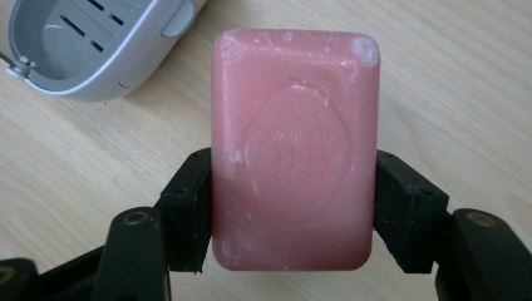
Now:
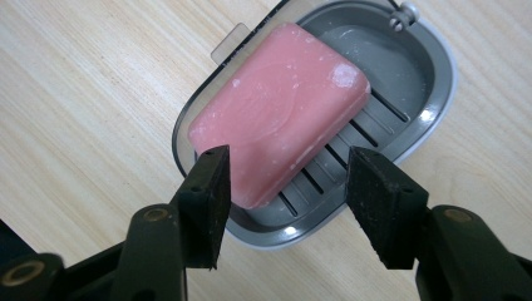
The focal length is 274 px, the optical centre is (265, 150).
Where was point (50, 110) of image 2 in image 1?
out of view
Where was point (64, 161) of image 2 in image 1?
out of view
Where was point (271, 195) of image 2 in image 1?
moved
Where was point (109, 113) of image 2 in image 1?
out of view
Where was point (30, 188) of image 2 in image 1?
out of view
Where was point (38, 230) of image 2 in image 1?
out of view
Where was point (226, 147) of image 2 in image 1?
moved
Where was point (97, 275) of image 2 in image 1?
on the gripper
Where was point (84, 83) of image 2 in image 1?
out of view
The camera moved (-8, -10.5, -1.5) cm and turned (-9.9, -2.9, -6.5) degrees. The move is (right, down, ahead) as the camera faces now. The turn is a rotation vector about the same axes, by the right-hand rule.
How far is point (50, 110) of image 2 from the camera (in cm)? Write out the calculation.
In image 1: out of view, so can't triangulate
Estimated depth ≈ 19.3 cm
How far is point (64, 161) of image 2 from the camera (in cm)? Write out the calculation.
In image 1: out of view, so can't triangulate
Estimated depth ≈ 19.8 cm
